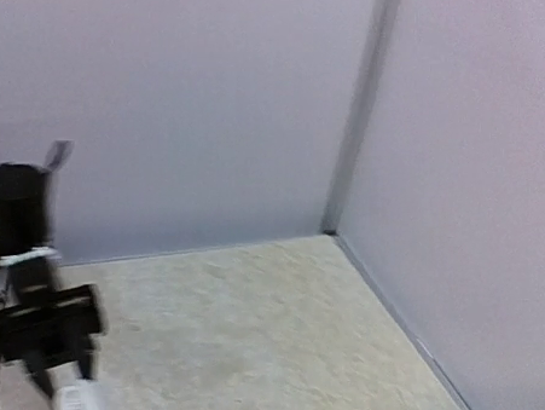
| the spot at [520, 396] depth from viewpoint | 49.7 cm. |
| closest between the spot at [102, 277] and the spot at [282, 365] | The spot at [282, 365]. |
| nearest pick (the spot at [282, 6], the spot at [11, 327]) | The spot at [11, 327]. |
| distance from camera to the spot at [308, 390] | 58.9 cm. |
